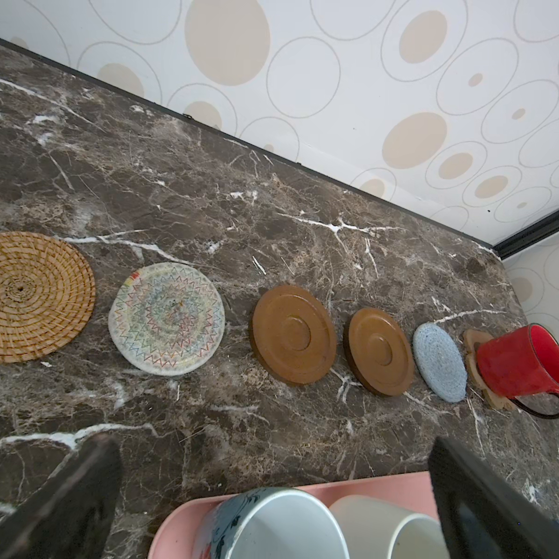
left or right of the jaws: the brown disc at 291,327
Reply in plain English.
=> Right!
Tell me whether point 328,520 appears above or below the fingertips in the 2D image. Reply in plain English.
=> Point 328,520 appears below the fingertips in the 2D image.
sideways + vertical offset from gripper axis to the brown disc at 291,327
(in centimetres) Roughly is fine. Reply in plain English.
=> It's 2 cm right and 12 cm down in the gripper's frame.
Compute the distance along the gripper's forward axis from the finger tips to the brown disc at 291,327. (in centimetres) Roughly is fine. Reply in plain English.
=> Estimated 24 cm.
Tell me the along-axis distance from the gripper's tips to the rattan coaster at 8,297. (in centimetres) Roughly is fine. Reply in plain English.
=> Roughly 16 cm ahead of the tips.
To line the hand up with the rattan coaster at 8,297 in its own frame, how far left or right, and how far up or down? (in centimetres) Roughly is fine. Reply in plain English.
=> Shift 21 cm left and 3 cm down.
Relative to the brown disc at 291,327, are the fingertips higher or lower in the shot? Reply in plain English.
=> In the shot, the fingertips appear lower than the brown disc at 291,327.
